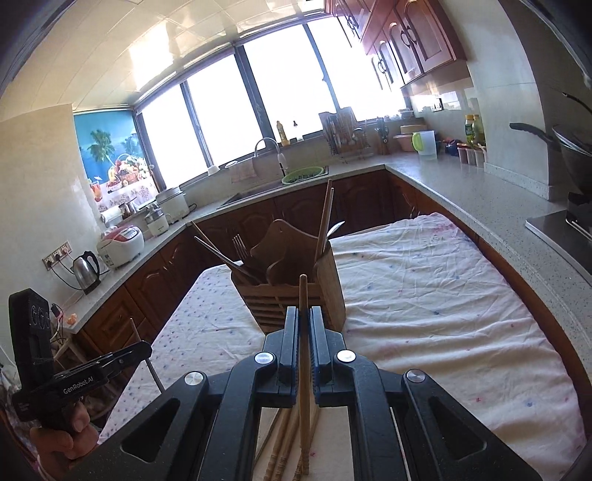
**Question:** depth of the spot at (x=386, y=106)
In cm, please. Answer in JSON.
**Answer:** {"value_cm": 155.9}

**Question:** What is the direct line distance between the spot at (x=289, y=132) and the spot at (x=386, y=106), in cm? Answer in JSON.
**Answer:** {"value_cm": 88.0}

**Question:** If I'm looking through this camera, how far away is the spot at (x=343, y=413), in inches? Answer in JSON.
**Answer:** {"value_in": 8.9}

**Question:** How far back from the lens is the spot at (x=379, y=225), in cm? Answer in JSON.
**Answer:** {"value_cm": 137.9}

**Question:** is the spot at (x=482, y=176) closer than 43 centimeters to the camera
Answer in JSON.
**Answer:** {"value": false}

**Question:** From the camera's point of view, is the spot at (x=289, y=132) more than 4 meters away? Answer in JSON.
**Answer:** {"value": false}

